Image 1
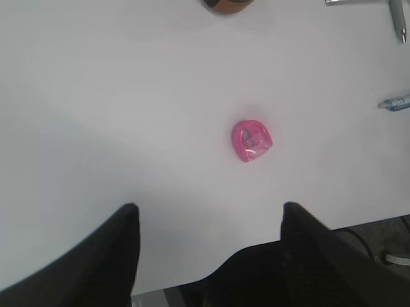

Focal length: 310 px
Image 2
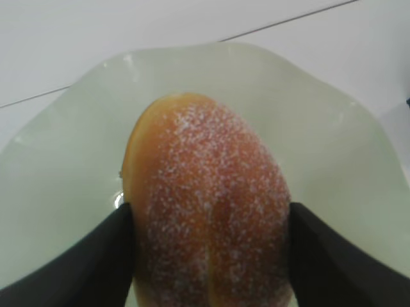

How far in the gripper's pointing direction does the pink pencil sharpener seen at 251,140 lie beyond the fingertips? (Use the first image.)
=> 19.7 centimetres
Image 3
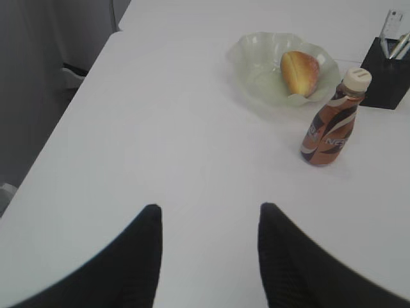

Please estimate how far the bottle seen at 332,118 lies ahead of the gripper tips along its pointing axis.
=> 32.7 centimetres
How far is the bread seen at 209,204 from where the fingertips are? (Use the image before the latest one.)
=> 2.6 centimetres
